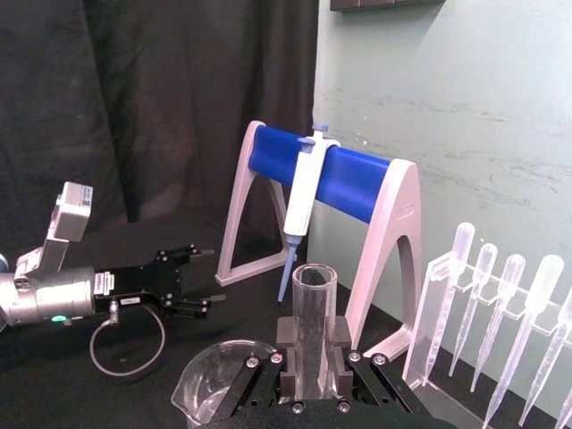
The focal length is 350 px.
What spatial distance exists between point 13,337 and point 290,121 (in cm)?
71.3

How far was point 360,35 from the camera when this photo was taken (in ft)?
2.611

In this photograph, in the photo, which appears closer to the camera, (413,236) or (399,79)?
(413,236)

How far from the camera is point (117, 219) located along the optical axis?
814 mm

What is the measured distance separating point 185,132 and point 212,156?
0.093 m

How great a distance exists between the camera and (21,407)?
0.396 m

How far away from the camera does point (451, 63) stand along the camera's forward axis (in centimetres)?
66.1

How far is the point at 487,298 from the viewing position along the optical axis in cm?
31.0

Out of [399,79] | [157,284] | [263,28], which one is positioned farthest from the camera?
[263,28]

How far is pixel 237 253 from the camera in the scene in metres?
0.723

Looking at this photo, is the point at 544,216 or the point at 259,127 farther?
the point at 544,216

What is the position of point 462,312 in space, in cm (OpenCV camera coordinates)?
(39.7, 21.7, 78.2)

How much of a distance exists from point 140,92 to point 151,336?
515 mm

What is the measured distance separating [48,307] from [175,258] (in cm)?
15.1

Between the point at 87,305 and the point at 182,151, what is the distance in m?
0.530

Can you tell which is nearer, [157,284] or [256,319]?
[157,284]

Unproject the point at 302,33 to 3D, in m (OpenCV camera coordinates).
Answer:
(0.041, -0.428, 0.824)

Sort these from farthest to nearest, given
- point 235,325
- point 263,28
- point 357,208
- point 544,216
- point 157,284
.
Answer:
point 263,28
point 544,216
point 235,325
point 157,284
point 357,208

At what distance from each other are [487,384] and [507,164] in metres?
0.397

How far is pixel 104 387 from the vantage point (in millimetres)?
423

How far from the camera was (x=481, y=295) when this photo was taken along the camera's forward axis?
31.5 cm

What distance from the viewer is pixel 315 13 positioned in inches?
32.10

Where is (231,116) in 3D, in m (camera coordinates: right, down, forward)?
(-0.133, -0.246, 0.875)
